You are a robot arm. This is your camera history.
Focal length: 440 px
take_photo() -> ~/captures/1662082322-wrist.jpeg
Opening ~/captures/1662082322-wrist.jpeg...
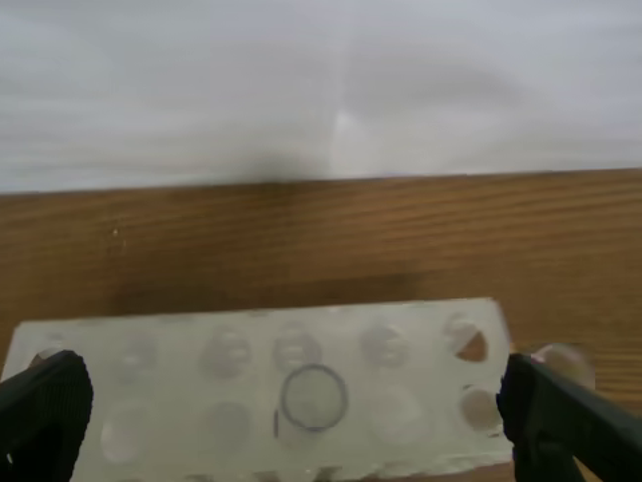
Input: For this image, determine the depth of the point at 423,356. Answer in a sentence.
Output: The point at 423,356 sits about 0.16 meters away.
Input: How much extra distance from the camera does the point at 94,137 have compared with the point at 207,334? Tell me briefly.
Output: Roughly 0.10 meters.
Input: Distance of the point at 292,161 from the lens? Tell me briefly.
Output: About 0.29 meters from the camera.
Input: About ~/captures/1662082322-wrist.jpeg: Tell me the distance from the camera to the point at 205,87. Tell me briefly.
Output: Roughly 0.24 meters from the viewpoint.
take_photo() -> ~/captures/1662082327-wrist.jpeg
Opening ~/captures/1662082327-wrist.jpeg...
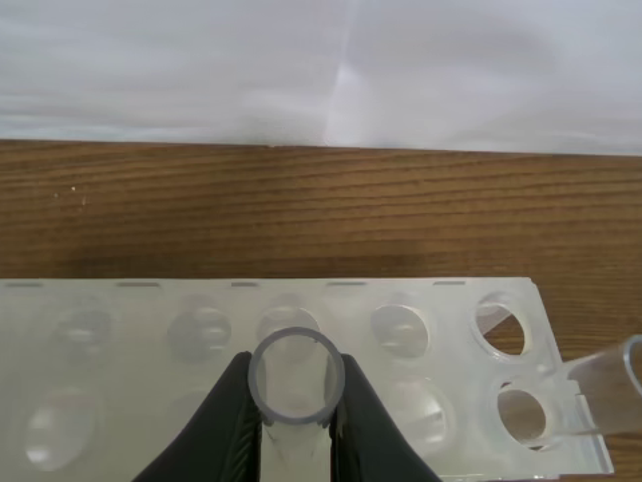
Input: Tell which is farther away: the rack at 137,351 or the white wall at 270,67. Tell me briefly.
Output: The white wall, by depth.
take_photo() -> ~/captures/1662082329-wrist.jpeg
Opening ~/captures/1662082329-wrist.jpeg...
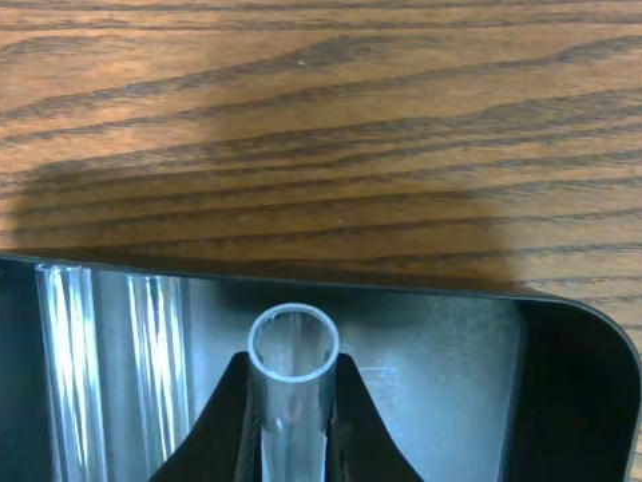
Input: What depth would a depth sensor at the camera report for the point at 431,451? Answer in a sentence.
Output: The depth is 0.15 meters.
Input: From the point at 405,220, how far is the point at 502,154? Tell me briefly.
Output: 0.04 meters or so.
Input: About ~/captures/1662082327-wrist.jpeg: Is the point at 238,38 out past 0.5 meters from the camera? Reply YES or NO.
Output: NO
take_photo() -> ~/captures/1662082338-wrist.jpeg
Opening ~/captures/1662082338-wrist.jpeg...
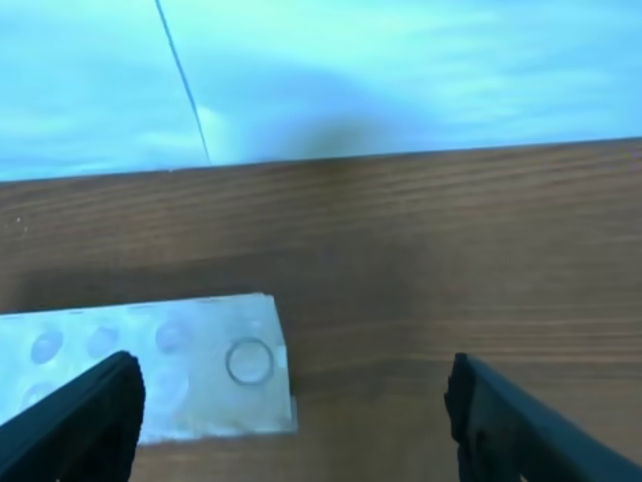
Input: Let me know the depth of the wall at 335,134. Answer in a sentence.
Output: I'd say 0.33 meters.
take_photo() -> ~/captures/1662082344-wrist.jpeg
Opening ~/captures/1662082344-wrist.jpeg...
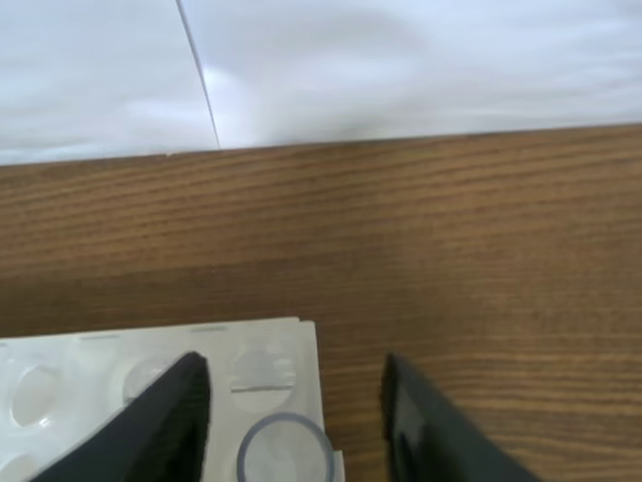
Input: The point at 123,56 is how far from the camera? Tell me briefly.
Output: Estimated at 0.21 meters.
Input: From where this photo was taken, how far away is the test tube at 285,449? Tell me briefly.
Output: Roughly 0.11 meters from the viewpoint.
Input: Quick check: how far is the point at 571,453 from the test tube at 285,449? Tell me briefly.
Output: approx 0.15 meters
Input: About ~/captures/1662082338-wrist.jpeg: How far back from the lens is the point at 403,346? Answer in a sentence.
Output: The point at 403,346 sits about 0.28 meters away.
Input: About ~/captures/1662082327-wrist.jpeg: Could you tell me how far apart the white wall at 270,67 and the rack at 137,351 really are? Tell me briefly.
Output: Roughly 0.16 meters.
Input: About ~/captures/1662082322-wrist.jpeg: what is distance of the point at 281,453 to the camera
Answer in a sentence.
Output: Its depth is about 0.14 meters.
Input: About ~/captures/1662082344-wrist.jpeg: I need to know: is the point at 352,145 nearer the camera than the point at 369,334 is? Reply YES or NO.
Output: NO
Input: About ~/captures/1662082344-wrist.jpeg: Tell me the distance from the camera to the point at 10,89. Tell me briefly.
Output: 0.22 meters from the camera.
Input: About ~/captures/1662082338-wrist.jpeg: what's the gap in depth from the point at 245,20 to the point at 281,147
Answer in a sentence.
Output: The point at 281,147 sits 0.09 meters further back.
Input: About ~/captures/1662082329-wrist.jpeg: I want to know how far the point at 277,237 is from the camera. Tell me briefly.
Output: 0.14 meters from the camera.
